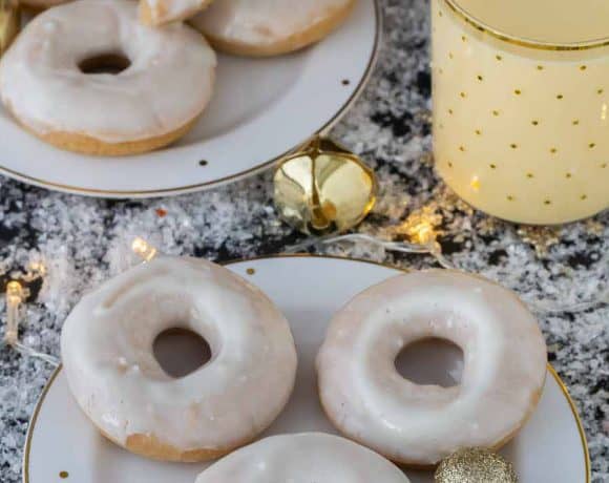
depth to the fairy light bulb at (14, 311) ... 60.8 centimeters
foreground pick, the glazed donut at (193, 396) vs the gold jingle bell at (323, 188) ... The glazed donut
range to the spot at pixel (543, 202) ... 61.4 centimeters
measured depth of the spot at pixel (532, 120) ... 57.6 centimeters
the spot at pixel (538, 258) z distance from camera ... 62.7 centimeters
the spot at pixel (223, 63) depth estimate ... 68.7 centimeters
